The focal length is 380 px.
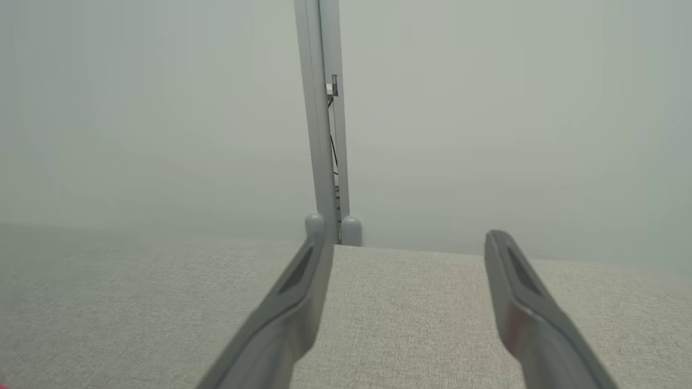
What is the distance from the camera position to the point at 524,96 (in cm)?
55.6

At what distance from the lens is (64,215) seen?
2.944ft

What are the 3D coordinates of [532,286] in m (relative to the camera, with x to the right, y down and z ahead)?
(0.042, 0.021, 0.079)

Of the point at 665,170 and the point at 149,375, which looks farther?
the point at 665,170

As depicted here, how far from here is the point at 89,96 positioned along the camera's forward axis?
29.83 inches

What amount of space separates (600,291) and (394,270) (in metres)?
0.19

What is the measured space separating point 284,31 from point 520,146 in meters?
0.42

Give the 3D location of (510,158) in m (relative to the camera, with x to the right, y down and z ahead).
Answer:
(0.271, -0.060, 0.597)

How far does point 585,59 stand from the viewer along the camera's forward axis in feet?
1.68

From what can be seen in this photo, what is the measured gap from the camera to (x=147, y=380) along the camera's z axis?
0.825 ft

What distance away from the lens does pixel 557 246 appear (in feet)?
2.07

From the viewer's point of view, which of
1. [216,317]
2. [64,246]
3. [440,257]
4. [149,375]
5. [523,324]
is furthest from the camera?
[64,246]

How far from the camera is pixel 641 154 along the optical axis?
1.752 ft

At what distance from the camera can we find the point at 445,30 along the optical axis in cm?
55.5

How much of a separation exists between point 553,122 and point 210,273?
0.52 metres

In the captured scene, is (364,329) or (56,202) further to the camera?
(56,202)

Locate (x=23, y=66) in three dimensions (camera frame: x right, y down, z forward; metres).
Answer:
(-0.589, -0.236, 0.767)

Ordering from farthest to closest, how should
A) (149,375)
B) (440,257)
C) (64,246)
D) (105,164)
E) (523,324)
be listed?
(105,164) > (64,246) > (440,257) > (149,375) > (523,324)

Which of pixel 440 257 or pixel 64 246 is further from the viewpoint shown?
pixel 64 246

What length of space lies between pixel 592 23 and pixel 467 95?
7.85 inches

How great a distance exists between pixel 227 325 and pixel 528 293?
0.868 feet

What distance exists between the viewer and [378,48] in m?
0.59

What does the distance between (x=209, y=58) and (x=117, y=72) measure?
18.3 centimetres
